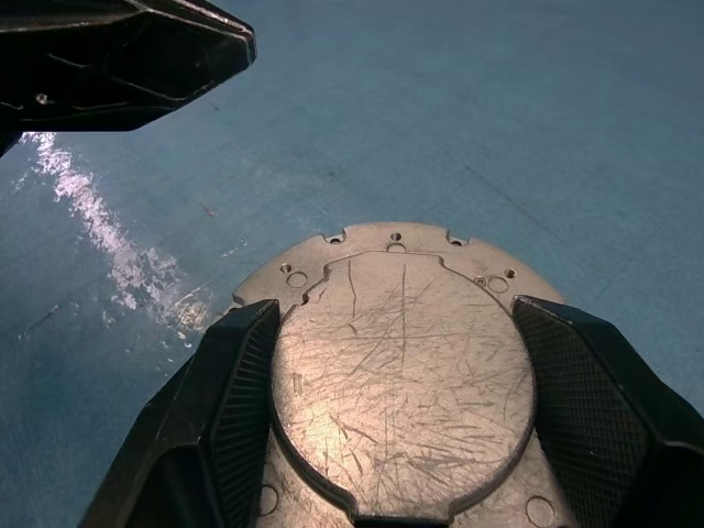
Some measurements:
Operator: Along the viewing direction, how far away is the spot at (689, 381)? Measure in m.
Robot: The spot at (689, 381) sits about 0.134 meters away.
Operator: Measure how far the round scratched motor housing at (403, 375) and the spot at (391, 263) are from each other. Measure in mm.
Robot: My estimate is 32 millimeters.
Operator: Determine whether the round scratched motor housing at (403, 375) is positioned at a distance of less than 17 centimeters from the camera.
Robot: Yes
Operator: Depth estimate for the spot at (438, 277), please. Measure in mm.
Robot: Maybe 107 millimeters.
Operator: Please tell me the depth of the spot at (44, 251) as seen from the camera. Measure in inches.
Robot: The camera is 7.3 inches from the spot at (44, 251).
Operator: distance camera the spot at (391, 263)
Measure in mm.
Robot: Looks like 111 millimeters.
